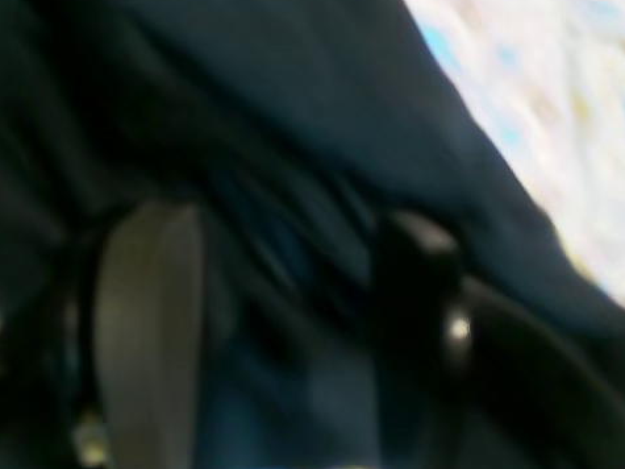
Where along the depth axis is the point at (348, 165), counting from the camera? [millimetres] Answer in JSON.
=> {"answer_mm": 201}
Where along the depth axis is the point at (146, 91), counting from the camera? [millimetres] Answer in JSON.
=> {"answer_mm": 178}
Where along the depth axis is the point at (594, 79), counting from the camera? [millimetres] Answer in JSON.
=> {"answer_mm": 265}
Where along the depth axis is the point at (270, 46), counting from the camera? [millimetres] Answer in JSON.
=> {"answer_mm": 197}
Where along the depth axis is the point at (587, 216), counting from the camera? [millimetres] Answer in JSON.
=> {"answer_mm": 245}
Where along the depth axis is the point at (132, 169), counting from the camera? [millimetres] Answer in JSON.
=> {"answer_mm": 175}
